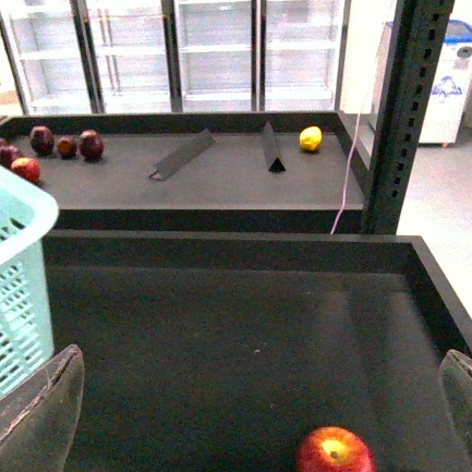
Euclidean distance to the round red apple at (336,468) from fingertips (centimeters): 38.8
